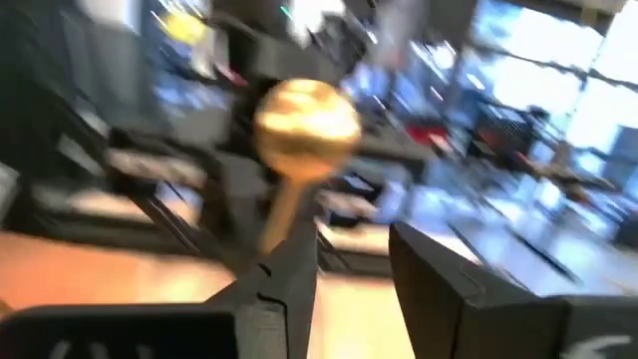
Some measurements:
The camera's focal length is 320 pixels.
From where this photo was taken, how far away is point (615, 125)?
roughly 360.6 cm

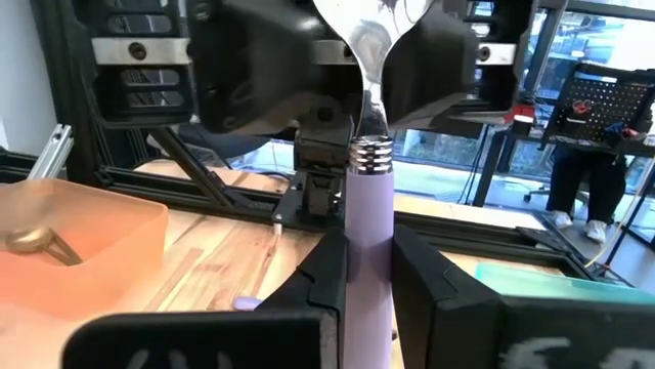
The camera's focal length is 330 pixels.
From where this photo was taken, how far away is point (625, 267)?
roughly 219.4 cm

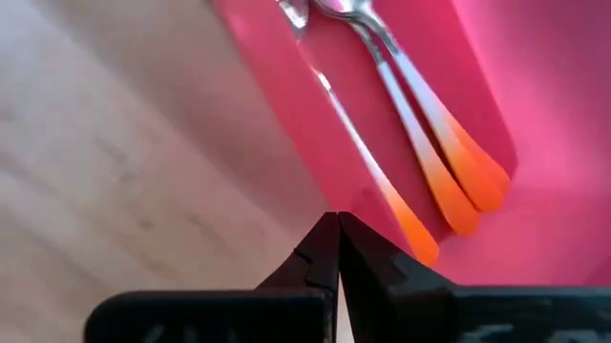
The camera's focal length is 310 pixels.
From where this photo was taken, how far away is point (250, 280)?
roughly 13.3 cm

